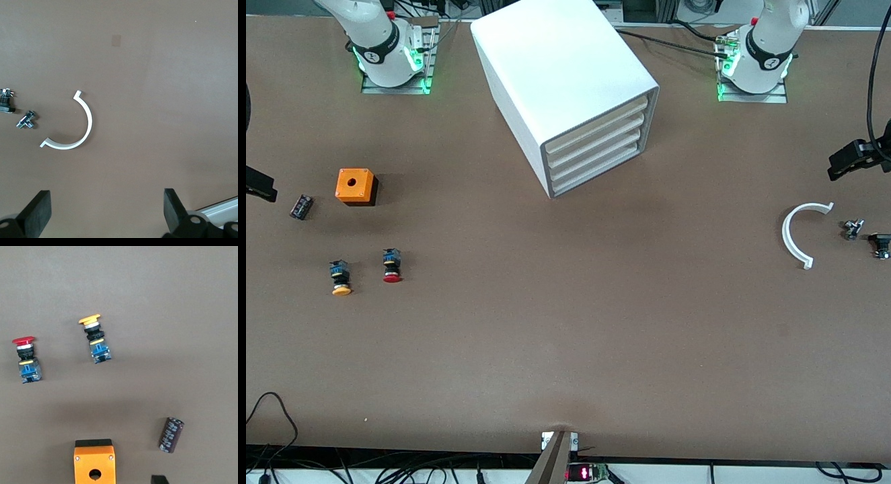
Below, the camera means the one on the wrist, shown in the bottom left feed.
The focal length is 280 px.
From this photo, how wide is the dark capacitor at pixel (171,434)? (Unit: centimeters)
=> 3.4 centimetres
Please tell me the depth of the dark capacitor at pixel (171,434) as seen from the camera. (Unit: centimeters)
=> 52.5 centimetres
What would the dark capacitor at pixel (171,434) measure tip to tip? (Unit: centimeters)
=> 6.8 centimetres
